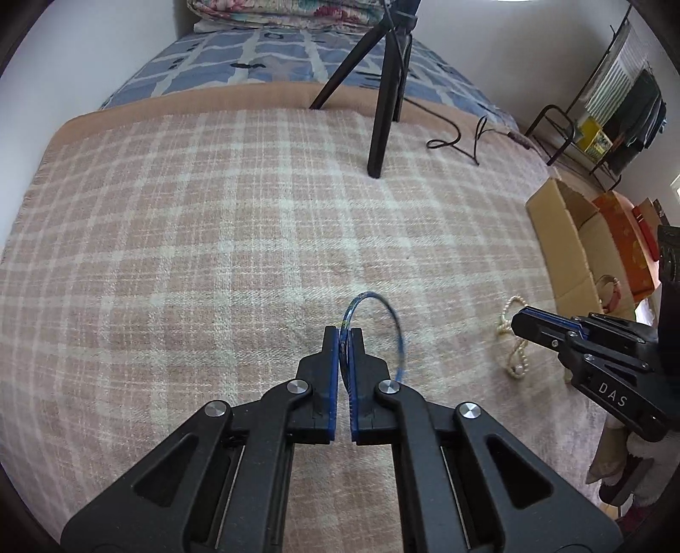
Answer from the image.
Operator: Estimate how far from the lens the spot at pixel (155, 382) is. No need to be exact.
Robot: approximately 12 cm
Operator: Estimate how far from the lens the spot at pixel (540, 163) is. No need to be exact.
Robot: approximately 41 cm
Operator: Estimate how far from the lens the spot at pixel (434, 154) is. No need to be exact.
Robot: approximately 30 cm
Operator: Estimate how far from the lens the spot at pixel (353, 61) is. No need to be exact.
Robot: approximately 22 cm
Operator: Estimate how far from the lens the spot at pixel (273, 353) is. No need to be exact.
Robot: approximately 15 cm
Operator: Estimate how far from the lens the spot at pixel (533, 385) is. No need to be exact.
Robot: approximately 18 cm
